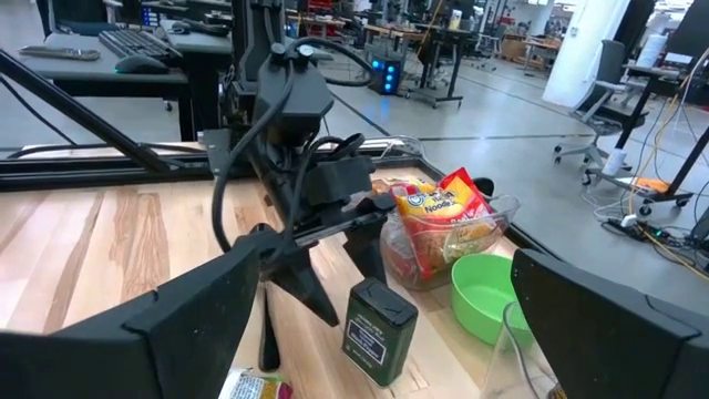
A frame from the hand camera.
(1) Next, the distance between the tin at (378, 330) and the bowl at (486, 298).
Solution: around 19.8 cm
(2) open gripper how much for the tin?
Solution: around 6.0 cm
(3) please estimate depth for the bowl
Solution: around 44.2 cm
